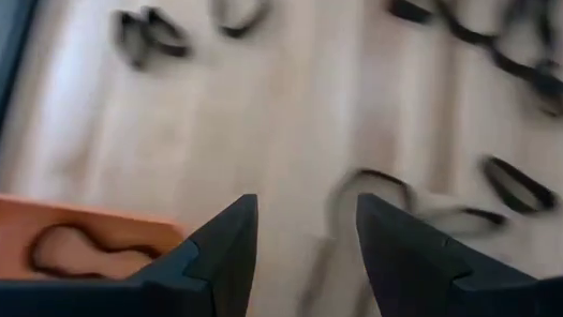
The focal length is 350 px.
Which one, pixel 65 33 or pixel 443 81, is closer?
pixel 443 81

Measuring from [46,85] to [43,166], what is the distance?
0.261ft

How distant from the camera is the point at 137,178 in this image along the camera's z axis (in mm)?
302

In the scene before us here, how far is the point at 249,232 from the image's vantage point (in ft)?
0.283

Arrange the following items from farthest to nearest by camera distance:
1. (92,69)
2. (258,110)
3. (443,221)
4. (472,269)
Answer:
(92,69)
(258,110)
(443,221)
(472,269)

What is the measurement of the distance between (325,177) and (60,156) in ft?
0.786

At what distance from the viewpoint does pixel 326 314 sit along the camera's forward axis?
0.266m

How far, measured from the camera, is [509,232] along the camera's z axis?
0.261 metres

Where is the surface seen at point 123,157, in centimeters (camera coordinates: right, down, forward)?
(-14.0, -0.1, 30.7)

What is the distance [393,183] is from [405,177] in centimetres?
1.1

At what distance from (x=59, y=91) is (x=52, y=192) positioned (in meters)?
0.096

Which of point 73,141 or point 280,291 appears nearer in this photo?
point 280,291

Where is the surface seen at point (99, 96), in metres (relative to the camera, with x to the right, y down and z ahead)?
(-0.170, -0.057, 0.320)

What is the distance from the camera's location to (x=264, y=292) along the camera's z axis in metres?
0.274

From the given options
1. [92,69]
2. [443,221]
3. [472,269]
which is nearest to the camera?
[472,269]

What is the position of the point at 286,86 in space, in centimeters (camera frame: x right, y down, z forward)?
(0.5, -6.3, 30.1)

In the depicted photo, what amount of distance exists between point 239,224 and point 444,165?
238mm

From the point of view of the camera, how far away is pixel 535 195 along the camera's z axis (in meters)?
0.262

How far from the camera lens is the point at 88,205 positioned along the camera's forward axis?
303 millimetres

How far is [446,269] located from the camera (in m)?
0.062

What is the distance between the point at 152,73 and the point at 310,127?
0.155 meters

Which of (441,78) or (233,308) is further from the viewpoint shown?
(441,78)

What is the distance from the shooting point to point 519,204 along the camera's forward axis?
26.3 centimetres
